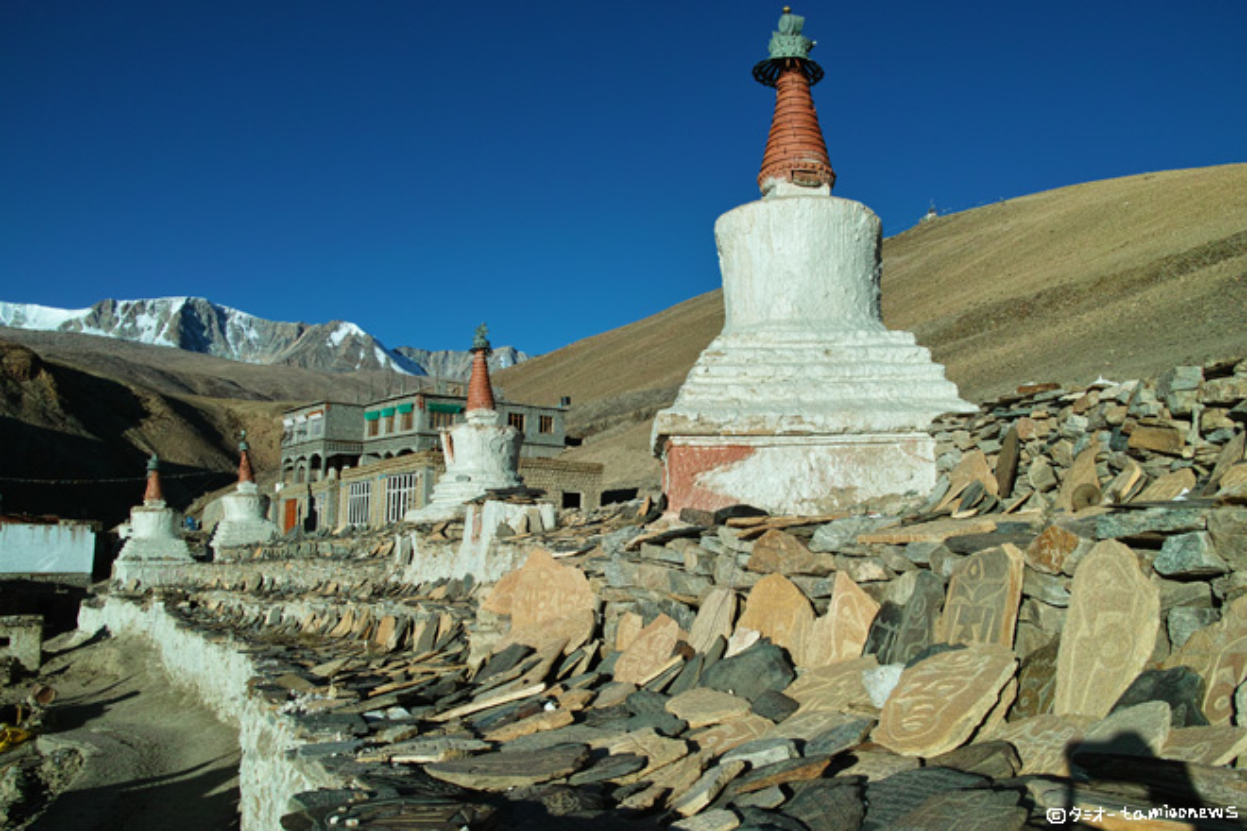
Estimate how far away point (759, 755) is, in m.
4.066
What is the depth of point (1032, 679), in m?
3.983
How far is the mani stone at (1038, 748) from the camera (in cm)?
365.8
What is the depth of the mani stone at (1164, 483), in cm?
518.8
